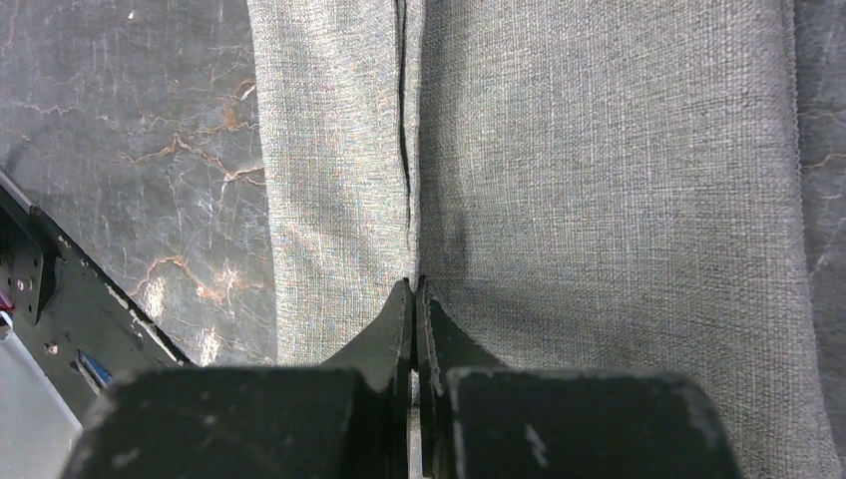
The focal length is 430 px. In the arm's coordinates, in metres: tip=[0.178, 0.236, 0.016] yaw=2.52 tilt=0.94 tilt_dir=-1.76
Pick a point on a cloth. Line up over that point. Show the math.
Cloth: at (604, 244)
Spot straight below the gripper: (424, 287)
Gap right in the image ~ 0.060 m
Gap up in the image ~ 0.018 m
Image right, in the arm's axes = (cos(yaw), sin(yaw)) = (cos(2.52), sin(2.52)) = (-0.813, 0.582)
Image up, in the arm's axes = (-sin(yaw), cos(yaw)) = (-0.582, -0.813)
Move = gap right * image right + gap up * image up = 0.060 * (-0.813, 0.582) + 0.018 * (-0.582, -0.813) = (-0.059, 0.020) m
New position = tip + move = (0.178, 0.236) + (-0.059, 0.020) = (0.119, 0.256) m
Length of the move = sqrt((-0.059)**2 + 0.020**2) = 0.062 m
Lined up to begin with (within 0.02 m)? 0.062 >= 0.02, so no
